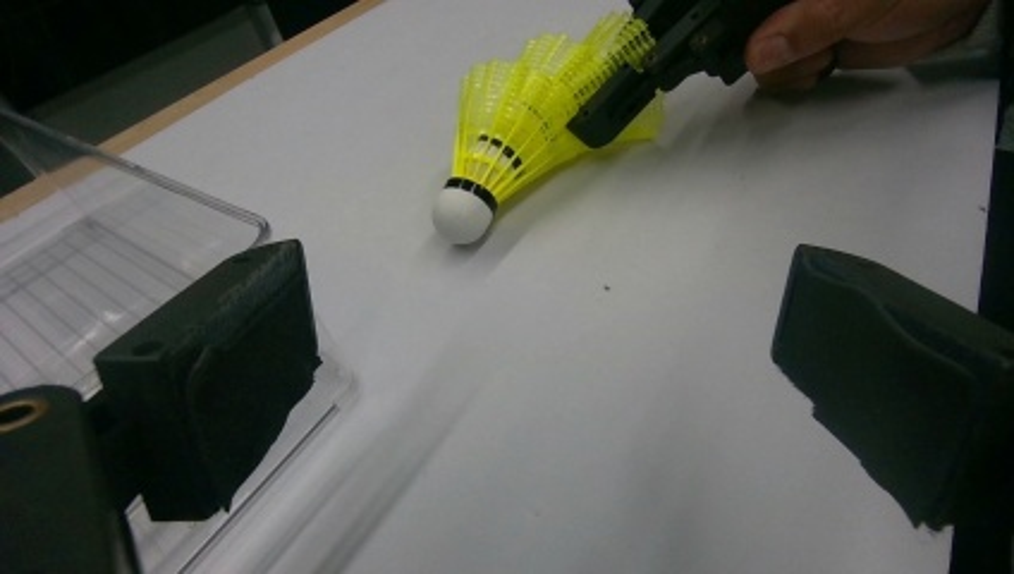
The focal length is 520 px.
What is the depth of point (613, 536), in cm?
14.9
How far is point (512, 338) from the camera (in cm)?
20.6
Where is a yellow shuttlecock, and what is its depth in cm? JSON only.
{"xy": [527, 94], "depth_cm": 24.3}
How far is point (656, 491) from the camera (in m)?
0.156
